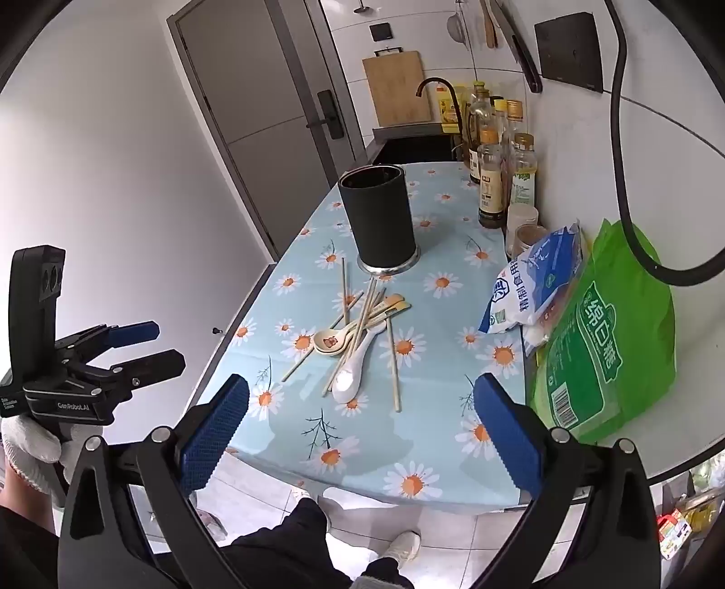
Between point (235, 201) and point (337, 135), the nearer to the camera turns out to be point (337, 135).
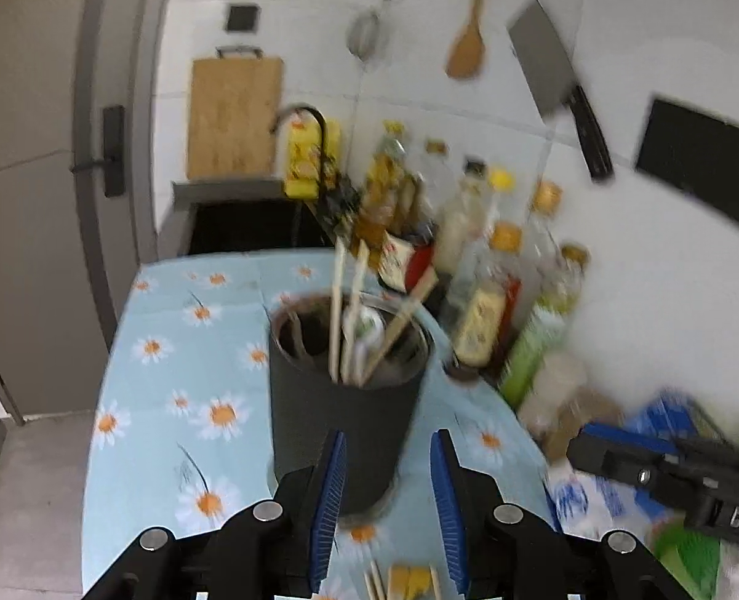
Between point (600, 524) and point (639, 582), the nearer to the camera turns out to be point (639, 582).
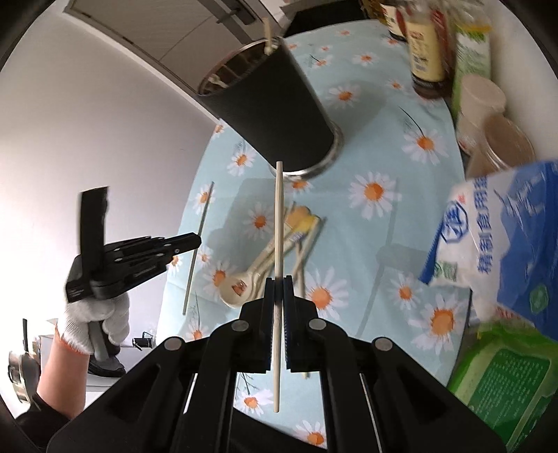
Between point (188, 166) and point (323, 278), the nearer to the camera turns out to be point (323, 278).
